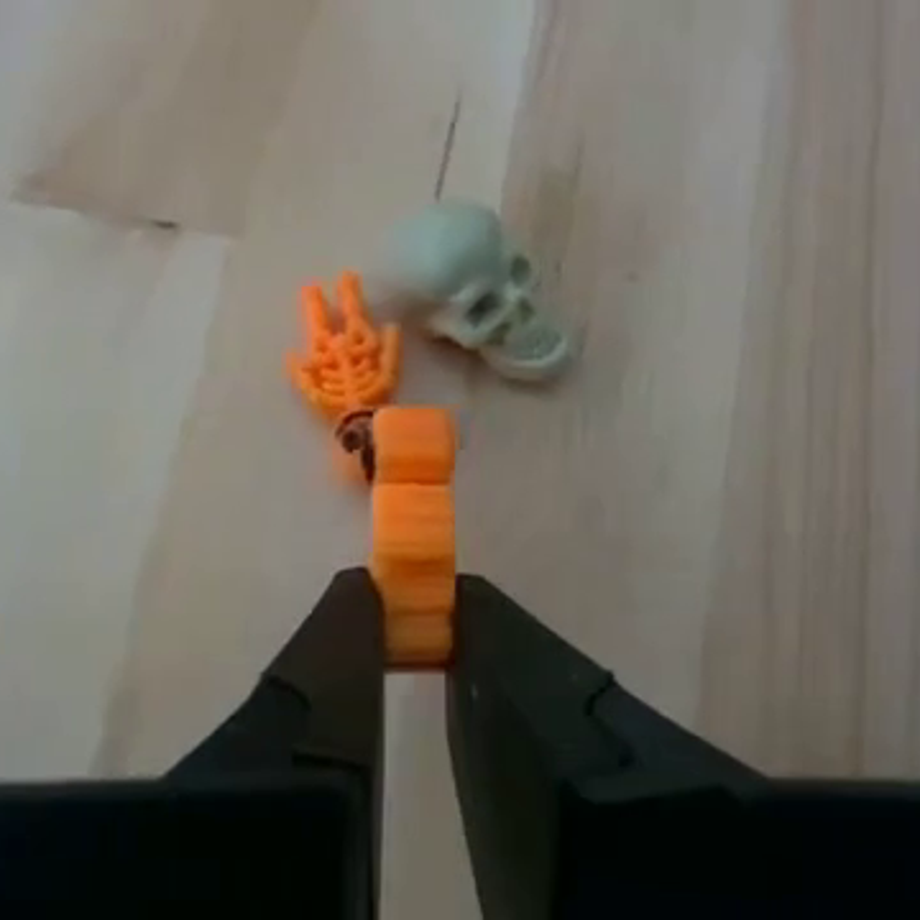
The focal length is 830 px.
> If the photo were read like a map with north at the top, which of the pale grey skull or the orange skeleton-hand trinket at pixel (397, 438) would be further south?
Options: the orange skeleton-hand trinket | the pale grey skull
the orange skeleton-hand trinket
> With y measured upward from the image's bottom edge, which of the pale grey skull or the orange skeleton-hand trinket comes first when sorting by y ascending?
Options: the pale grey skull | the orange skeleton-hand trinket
the orange skeleton-hand trinket
